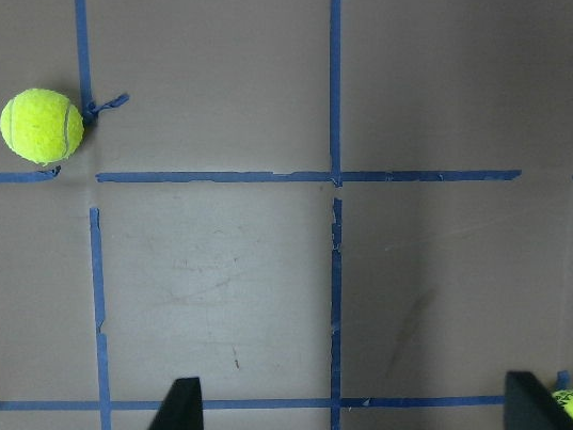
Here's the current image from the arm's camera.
Length of the straight line joining pixel <355, 83> and pixel <462, 27>?
1. 43.9 centimeters 2. 22.4 centimeters 3. 85.8 centimeters 4. 11.5 centimeters
4
Tell me the distance between the camera and pixel <563, 290>.
1. 49.7 centimeters 2. 28.0 centimeters
1
Range to pixel <480, 221>?
1. 48.9 centimeters 2. 84.3 centimeters
1
What is the distance between the camera and pixel <355, 83>?
1. 47.2 centimeters 2. 73.8 centimeters 3. 30.2 centimeters 4. 19.3 centimeters
1
How far away does pixel <148, 379> sit from the point where this was shot?
1. 52.4 centimeters 2. 91.7 centimeters
1
